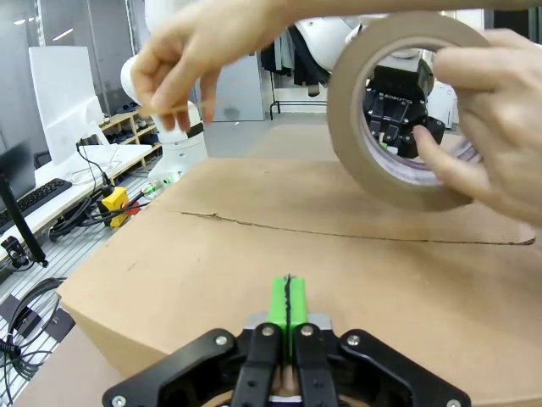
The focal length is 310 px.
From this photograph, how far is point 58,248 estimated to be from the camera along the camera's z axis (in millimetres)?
654

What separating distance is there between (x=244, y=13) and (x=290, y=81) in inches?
151.81

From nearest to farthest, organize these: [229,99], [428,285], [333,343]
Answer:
[333,343] → [428,285] → [229,99]

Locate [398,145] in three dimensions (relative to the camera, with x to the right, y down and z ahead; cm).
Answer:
(12.6, -6.6, 27.8)

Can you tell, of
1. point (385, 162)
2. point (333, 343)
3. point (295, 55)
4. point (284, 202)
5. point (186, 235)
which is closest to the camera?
point (333, 343)

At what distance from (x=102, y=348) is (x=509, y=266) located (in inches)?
12.08

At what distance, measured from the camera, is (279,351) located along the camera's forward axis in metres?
0.095

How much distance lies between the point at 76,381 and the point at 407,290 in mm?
299

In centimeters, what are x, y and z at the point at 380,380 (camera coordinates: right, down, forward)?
(3.5, 5.4, 8.2)

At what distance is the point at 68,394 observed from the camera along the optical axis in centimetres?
20.2

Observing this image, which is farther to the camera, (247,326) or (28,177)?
(28,177)

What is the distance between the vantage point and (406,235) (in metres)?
0.205

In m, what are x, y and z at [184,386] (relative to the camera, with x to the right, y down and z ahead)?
(-0.028, 0.055, 0.082)

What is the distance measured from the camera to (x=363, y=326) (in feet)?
0.480

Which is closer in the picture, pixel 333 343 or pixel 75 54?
pixel 333 343

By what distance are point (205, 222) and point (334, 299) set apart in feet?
0.414

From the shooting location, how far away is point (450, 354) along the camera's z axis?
4.89 inches

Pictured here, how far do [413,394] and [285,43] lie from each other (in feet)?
12.306

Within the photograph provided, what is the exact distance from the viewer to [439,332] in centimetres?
13.4

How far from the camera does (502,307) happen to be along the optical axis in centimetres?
13.7

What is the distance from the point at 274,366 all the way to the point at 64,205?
87.1 cm

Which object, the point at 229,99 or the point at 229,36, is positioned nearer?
the point at 229,36

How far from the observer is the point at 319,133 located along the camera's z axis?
716 mm
